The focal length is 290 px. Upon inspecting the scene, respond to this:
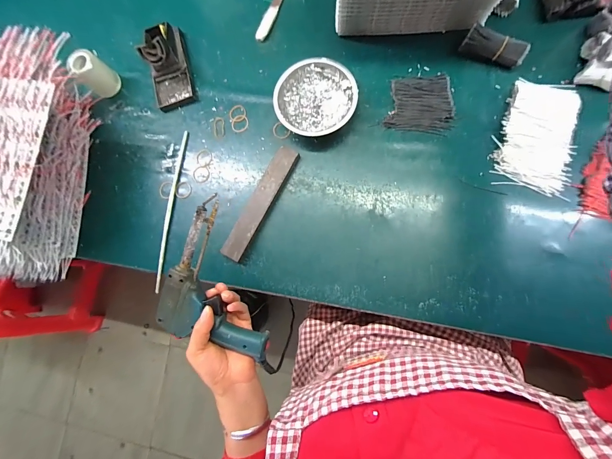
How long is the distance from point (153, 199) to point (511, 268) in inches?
22.76

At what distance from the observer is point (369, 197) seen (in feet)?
1.479

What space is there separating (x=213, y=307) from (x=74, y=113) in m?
0.447

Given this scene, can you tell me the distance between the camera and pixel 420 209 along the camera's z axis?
0.437 meters

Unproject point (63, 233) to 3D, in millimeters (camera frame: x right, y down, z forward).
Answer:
(-416, 6, 493)

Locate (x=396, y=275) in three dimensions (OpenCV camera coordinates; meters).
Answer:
(0.135, 0.069, 0.428)

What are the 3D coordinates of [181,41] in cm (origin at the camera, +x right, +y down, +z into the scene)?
(-22.7, -34.5, 52.7)

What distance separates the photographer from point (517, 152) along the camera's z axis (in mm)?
420

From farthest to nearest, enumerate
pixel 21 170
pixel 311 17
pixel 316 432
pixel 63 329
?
pixel 63 329 > pixel 311 17 > pixel 21 170 > pixel 316 432

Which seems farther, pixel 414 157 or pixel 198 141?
pixel 198 141

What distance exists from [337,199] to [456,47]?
0.311 m

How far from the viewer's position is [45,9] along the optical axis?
0.567 m

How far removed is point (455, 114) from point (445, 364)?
0.372 metres

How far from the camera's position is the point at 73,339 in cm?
123.7

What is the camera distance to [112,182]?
52.3 cm

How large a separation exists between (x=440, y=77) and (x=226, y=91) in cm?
35.8

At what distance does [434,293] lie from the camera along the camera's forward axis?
0.416 m

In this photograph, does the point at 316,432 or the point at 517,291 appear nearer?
the point at 316,432

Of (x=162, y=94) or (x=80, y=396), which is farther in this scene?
(x=80, y=396)

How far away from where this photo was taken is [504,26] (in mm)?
460

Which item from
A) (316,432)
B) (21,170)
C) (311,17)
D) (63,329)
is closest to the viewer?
(316,432)

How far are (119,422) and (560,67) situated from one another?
1.743m

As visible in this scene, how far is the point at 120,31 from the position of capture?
1.857 ft
